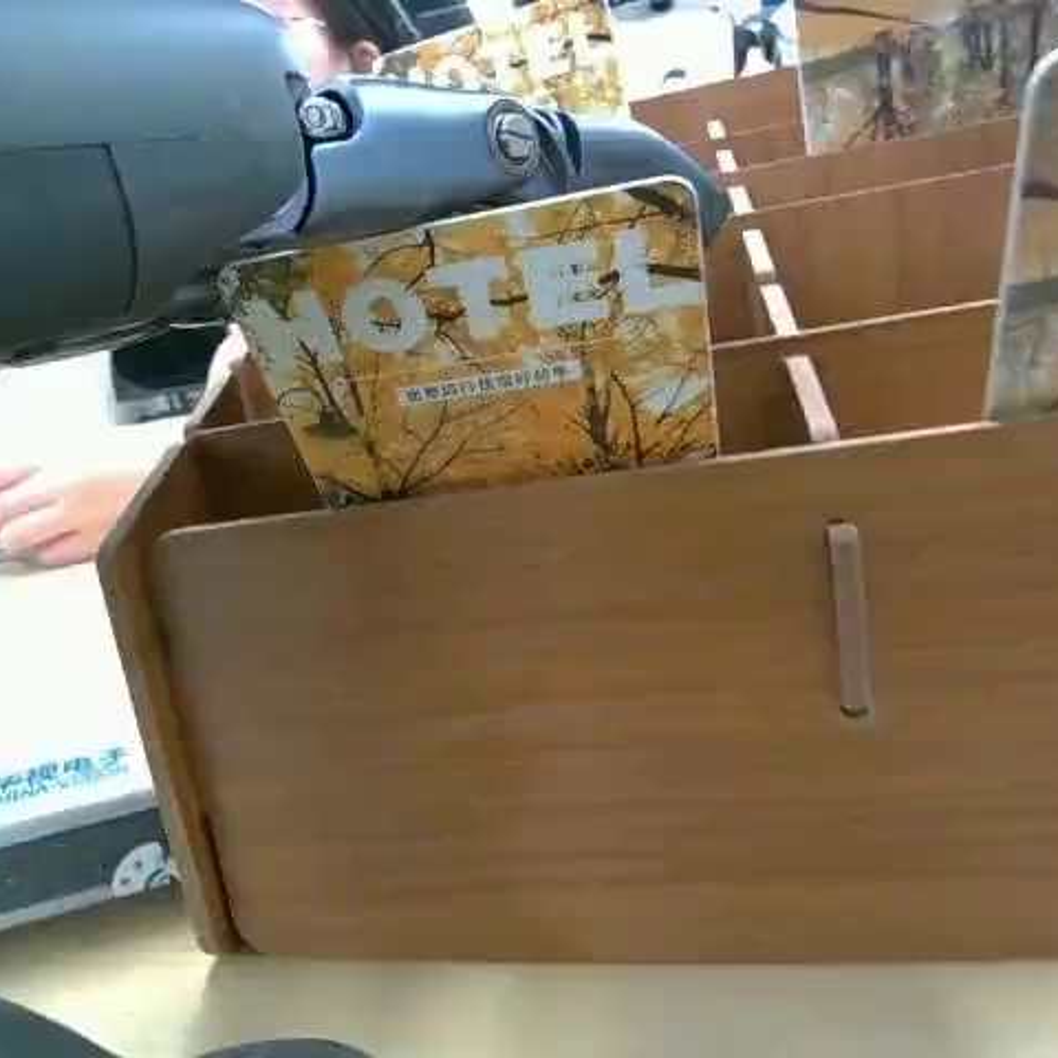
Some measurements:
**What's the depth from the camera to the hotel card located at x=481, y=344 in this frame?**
approx. 11.6 centimeters

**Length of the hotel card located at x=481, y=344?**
approx. 5.7 centimeters

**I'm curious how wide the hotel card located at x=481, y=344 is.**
approx. 3.5 centimeters

